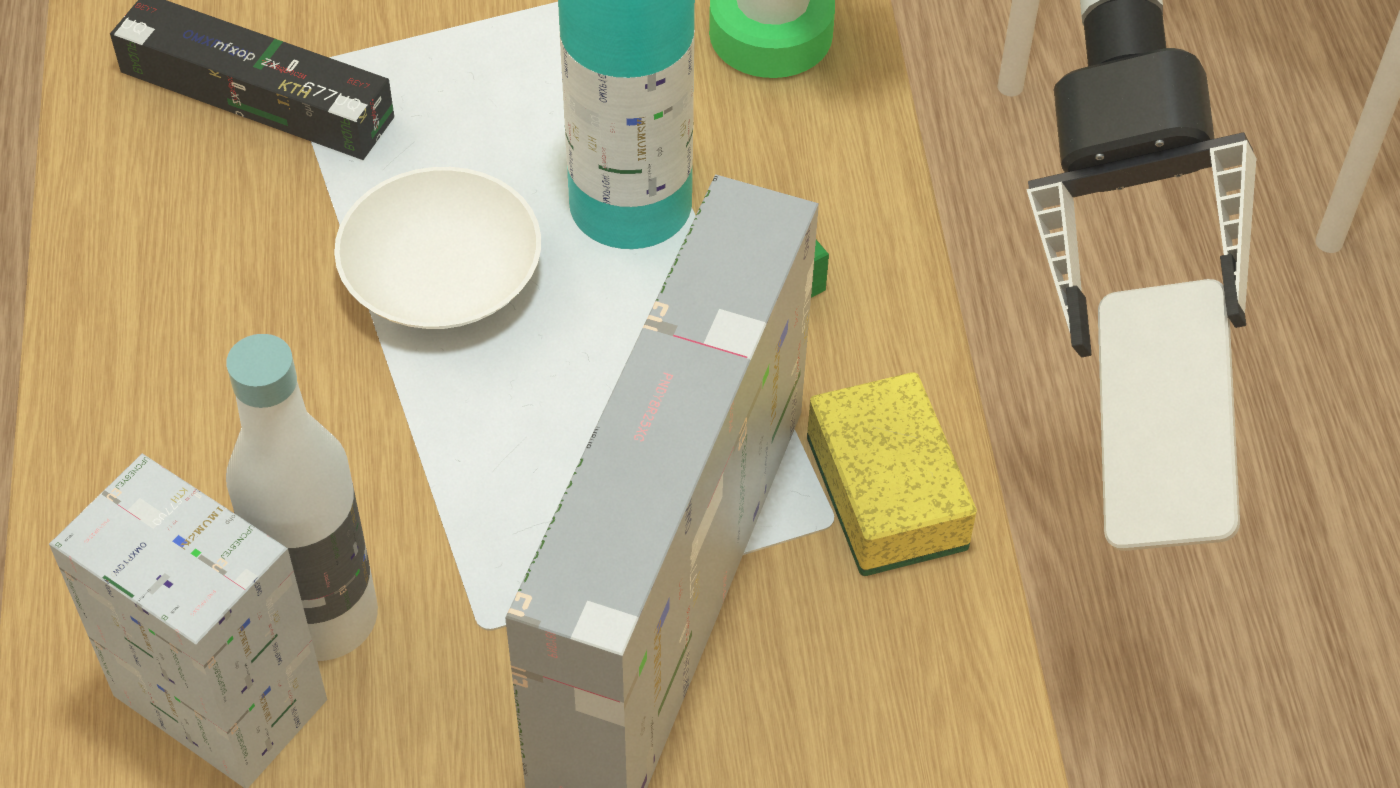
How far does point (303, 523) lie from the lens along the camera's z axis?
109.4 cm

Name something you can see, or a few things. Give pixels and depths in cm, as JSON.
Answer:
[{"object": "box", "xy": [254, 76], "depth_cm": 139.7}]

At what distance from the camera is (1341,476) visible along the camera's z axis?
7.083 ft

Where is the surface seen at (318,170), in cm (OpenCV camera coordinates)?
(-23.8, -14.0, 140.4)

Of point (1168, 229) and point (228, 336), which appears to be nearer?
point (228, 336)

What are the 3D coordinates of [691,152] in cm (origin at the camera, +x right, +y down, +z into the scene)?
(-0.5, -14.4, 134.0)

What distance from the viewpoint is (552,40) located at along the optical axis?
1468 millimetres

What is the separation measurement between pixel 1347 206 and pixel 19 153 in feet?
4.517

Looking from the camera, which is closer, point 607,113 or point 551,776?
point 551,776

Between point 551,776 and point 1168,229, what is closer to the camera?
point 551,776

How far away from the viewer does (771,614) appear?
4.011ft

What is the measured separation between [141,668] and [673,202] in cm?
43.0

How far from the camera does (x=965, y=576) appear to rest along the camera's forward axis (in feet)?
4.062

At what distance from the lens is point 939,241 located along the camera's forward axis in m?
1.376

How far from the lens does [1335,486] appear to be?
2152 mm

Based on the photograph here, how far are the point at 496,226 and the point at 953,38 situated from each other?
4.049 ft

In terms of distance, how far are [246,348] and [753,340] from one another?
242 mm

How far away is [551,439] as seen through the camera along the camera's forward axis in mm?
1285
